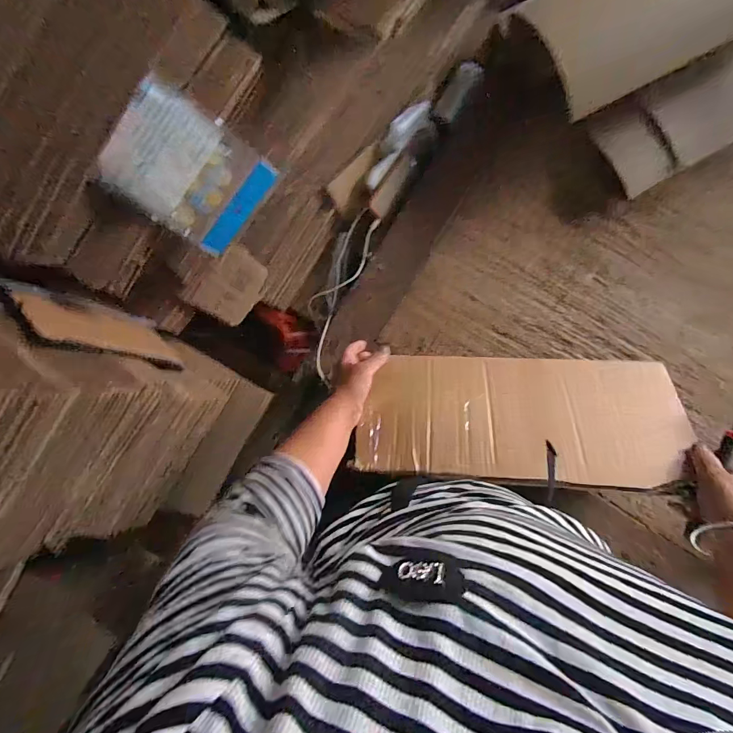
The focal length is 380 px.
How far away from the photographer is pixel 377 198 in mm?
649

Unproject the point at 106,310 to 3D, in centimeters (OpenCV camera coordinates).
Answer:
(-37.4, -8.4, 55.6)

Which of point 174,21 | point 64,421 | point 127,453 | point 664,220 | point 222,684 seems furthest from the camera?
point 664,220

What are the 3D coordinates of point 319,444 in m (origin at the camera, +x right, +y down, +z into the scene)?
(-0.057, 0.094, 0.479)

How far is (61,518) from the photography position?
1.741 ft

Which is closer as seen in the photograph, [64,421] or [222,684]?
[222,684]

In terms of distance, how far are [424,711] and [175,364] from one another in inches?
22.26

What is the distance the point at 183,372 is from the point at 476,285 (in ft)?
1.650

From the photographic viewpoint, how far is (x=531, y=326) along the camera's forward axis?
64.8 centimetres

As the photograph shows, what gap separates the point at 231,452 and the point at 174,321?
0.250m

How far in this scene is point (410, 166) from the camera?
63.4 centimetres

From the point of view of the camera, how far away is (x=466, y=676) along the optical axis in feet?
0.576

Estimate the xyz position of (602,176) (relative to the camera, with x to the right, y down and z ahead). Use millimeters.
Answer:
(387, -313, 604)

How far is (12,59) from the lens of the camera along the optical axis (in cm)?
28.8

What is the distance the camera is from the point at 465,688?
0.172 metres

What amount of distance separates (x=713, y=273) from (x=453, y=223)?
0.443 metres

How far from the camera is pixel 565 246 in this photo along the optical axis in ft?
2.061

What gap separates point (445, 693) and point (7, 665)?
854mm

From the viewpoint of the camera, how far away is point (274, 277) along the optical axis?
2.174ft

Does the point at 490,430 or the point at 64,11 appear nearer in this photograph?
the point at 64,11

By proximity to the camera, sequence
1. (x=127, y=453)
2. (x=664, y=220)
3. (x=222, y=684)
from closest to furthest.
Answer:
(x=222, y=684) → (x=127, y=453) → (x=664, y=220)

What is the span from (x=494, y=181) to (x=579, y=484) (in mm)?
479

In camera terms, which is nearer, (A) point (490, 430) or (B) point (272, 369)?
(A) point (490, 430)
